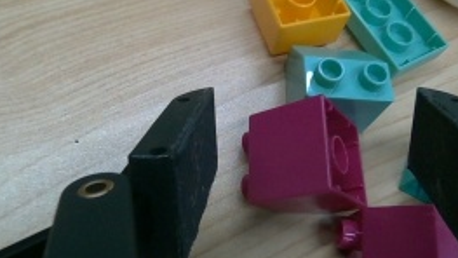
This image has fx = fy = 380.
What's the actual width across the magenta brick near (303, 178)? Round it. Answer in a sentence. A grasp on the magenta brick near (303, 178) requires a jaw opening of about 4 centimetres.
